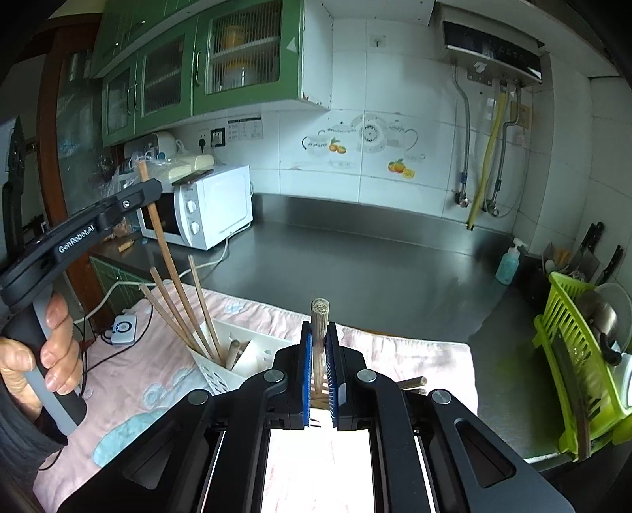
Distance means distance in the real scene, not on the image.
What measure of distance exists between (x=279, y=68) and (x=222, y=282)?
59.7 cm

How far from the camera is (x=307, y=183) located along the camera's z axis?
92.6 cm

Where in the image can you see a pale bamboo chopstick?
[318,336]

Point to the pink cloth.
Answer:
(395, 351)

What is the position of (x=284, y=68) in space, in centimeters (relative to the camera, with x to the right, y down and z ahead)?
(-7.6, -50.1, 45.3)

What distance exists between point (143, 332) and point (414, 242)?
927 millimetres

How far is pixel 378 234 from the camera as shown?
0.920 meters

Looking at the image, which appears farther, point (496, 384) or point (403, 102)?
point (403, 102)

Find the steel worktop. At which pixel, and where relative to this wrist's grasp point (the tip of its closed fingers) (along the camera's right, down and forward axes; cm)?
(356, 268), offset (12.0, -3.7, 59.2)

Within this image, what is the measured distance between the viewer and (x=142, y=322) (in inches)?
17.91

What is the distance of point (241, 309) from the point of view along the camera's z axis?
527mm

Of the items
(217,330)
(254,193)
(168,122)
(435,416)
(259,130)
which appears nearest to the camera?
(435,416)

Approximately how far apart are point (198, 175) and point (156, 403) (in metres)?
0.657

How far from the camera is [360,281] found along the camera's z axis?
2.167 ft

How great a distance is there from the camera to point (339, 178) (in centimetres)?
88.0

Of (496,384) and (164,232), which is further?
(164,232)

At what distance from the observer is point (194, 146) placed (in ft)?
3.179

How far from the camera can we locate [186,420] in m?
0.054

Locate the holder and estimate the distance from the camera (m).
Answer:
(244, 358), 0.278 m

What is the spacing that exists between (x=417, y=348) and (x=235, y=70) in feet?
3.111

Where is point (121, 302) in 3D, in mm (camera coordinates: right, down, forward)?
(-923, 160, 882)
